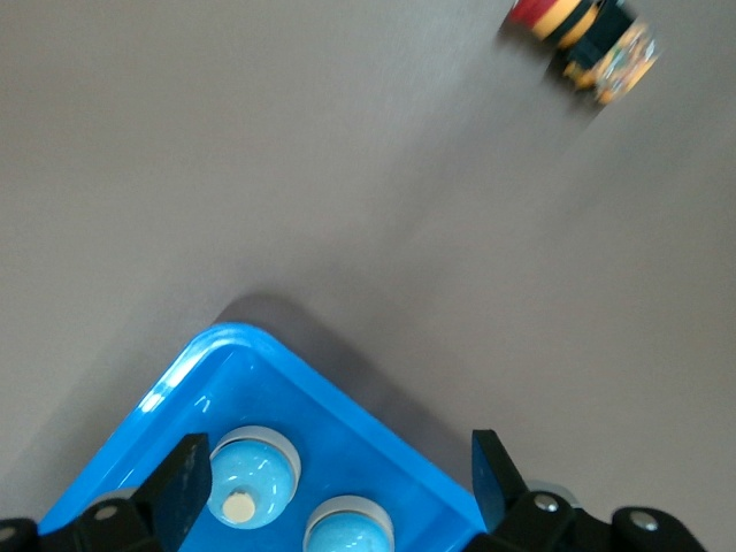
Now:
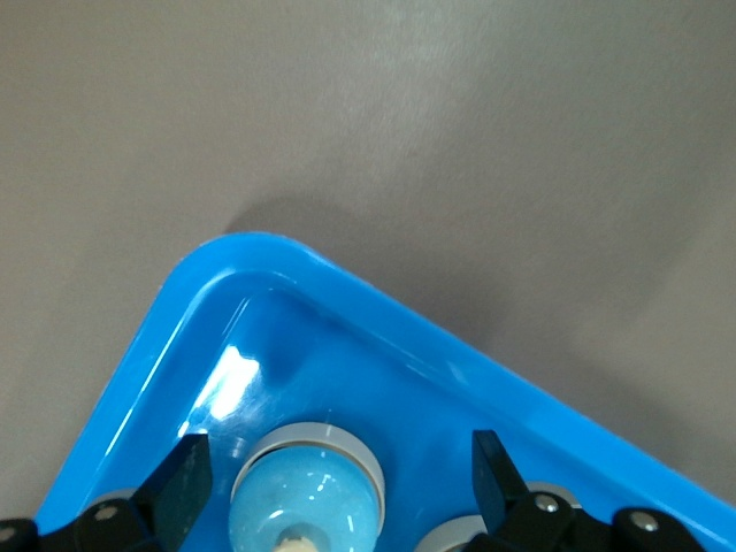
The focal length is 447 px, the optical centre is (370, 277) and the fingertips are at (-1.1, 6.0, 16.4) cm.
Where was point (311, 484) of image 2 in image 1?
[255, 464]
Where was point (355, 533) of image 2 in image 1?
[276, 495]
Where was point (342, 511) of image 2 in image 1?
[271, 481]
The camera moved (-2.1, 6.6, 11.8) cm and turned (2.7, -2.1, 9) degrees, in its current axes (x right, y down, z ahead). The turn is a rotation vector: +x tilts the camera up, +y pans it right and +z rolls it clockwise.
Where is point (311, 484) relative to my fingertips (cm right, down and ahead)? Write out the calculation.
Match in image 1: (255, 464)
Lens distortion: small
Corrected for the turn = (255, 464) rotated by (-2.7, 2.1, -9) degrees = (303, 502)
Disparity in y = 502 - 484 = 18 px
Pixels from centre = 502 - 277 = 225 px
Depth = (focal length * move down - pixels from centre * move ahead) / disparity = (447 * 6.6 - 225 * 11.8) / 18 = (2950.2 - 2655) / 18 = 295.2 / 18 = 16.4 cm
Right of the camera = (x - centre x) * depth / focal length = (311 - 370) * 16.4 / 447 = -2.2 cm
Down from the camera = (y - centre y) * depth / focal length = (484 - 277) * 16.4 / 447 = 7.6 cm
From the fingertips = (right, down, depth) - fingertips = (-2.2, 7.6, 16.4) - (-1.1, 6.0, 16.4) = (-1.1, 1.6, 0.0) cm
Between the fingers? maybe
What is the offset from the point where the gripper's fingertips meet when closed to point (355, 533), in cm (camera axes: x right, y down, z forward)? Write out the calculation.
Match in image 1: (276, 495)
Lens distortion: small
Corrected for the turn = (276, 495) rotated by (-2.7, 2.1, -9) degrees = (328, 531)
Disparity in x = 328 - 355 = -27 px
Pixels from centre = 328 - 370 = -42 px
Depth = (focal length * move right - pixels from centre * move ahead) / disparity = (447 * (-2.1) - (-42) * 11.8) / (-27) = (-938.7 - (-495.6)) / (-27) = -443.1 / (-27) = 16.4 cm
Right of the camera = (x - centre x) * depth / focal length = (355 - 370) * 16.4 / 447 = -0.6 cm
Down from the camera = (y - centre y) * depth / focal length = (533 - 277) * 16.4 / 447 = 9.4 cm
From the fingertips = (right, down, depth) - fingertips = (-0.6, 9.4, 16.4) - (-1.1, 6.0, 16.4) = (0.5, 3.4, 0.0) cm
Between the fingers? no
